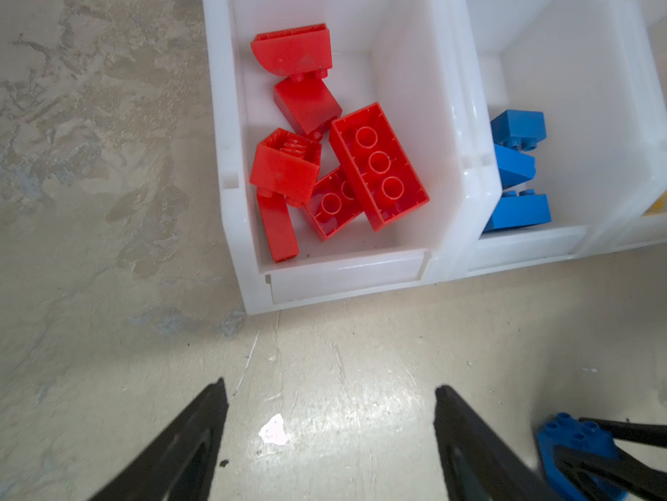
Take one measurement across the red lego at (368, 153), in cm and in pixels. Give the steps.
Actual size: about 6.3 cm
Edges: (348, 115), (402, 215)
Apparent size = sqrt((402 - 348)^2 + (215 - 115)^2) = 114 px
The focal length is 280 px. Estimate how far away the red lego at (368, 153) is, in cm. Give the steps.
Depth = focal length * actual size / apparent size = 280 * 6.3 / 114 = 15.5 cm
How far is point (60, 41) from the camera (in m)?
0.18
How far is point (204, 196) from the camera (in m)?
0.19
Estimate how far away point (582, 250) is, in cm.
19.1
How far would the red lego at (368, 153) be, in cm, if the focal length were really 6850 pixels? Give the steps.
Depth = focal length * actual size / apparent size = 6850 * 6.3 / 114 = 378.6 cm
